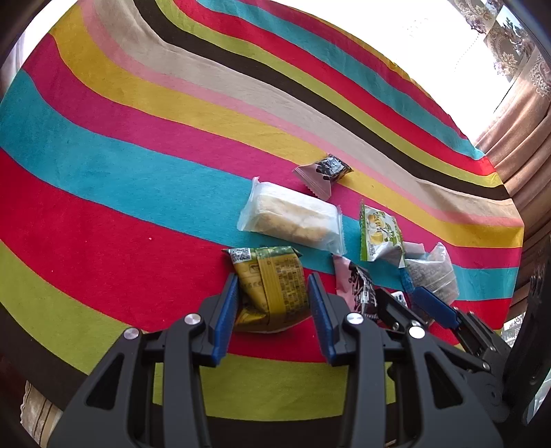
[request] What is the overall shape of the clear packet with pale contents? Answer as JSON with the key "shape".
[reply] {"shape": "rectangular"}
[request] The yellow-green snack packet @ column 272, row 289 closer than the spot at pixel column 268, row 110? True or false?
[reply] True.
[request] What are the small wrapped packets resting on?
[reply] The packets are resting on a cloth with colorful stripes.
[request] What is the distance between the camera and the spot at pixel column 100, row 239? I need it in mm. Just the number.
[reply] 105
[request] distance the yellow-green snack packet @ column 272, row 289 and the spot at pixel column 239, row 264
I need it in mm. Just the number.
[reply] 23
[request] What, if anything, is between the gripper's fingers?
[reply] A shiny gold and brown wrapped packet is between the gripper's fingers.
